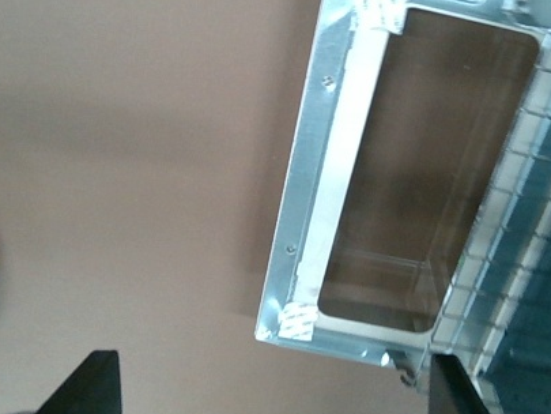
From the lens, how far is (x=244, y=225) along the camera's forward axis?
15.77 inches

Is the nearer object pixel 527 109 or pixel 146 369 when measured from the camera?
pixel 527 109

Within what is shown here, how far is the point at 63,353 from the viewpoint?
47.4cm

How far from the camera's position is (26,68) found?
35.3 centimetres

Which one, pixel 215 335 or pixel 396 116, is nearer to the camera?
pixel 396 116

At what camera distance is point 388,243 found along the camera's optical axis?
39.9 centimetres

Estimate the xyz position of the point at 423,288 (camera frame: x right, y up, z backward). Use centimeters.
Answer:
(11.9, -6.5, -41.7)

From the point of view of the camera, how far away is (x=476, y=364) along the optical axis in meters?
0.39

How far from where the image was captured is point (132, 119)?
365mm

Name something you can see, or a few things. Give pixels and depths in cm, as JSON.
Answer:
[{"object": "bar handle", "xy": [348, 138], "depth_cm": 32.3}]

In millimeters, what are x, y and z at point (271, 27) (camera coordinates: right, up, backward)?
(-2, 114, -328)

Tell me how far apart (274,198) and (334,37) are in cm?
13.4

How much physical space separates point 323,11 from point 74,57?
16.9cm

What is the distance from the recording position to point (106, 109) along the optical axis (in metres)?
0.36

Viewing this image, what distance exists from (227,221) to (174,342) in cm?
13.0

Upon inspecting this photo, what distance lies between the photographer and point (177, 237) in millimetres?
410

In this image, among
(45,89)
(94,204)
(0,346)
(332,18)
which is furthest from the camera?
(0,346)

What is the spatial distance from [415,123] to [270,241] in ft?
0.46
